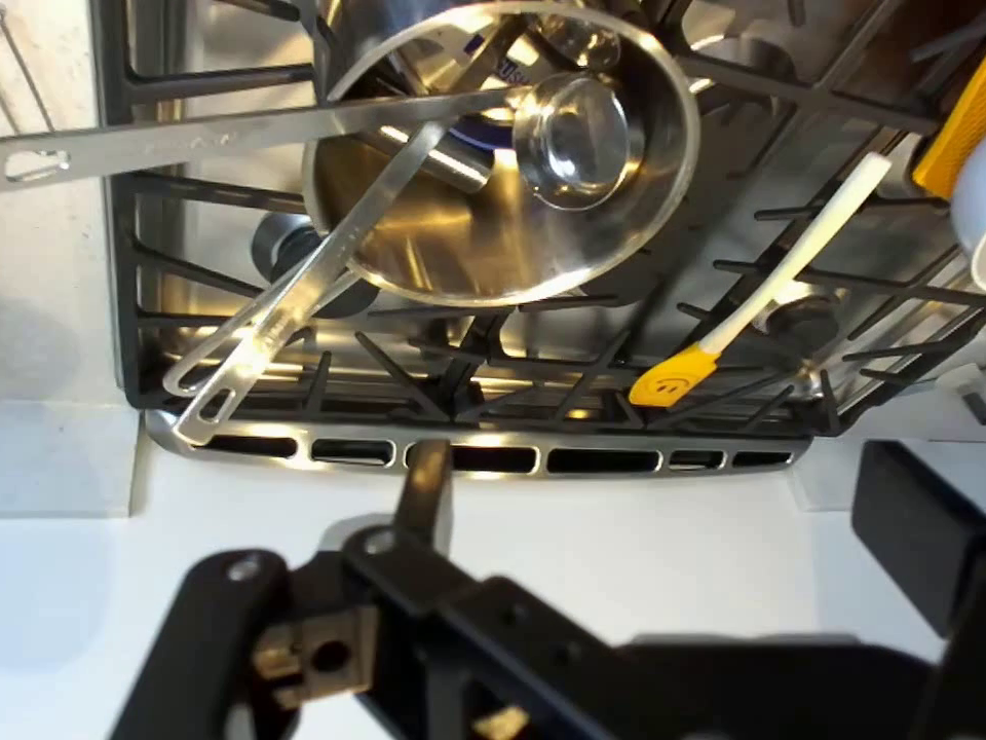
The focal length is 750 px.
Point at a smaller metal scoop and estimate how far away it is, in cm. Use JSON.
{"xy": [578, 142], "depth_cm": 38.0}
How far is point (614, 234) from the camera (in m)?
0.38
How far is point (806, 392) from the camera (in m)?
0.82
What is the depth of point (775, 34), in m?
0.43
